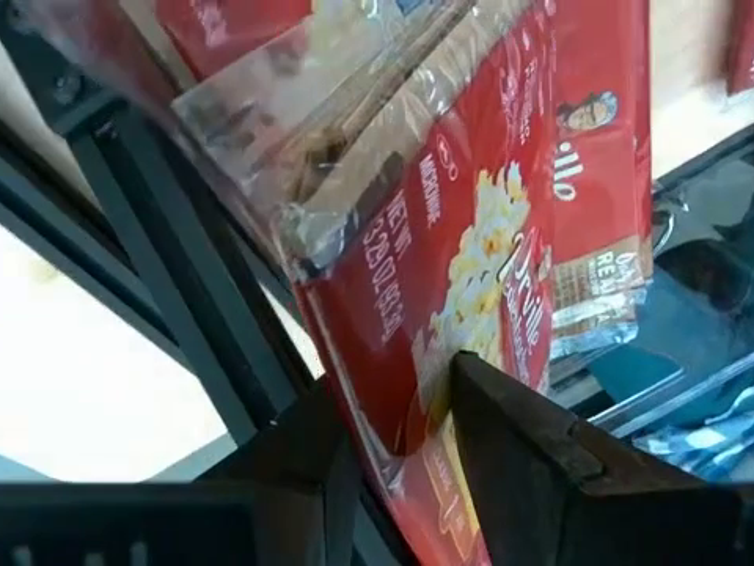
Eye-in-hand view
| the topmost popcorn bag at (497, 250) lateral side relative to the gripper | right |
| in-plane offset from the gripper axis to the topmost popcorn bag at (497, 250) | right 2.3 cm; up 2.2 cm |
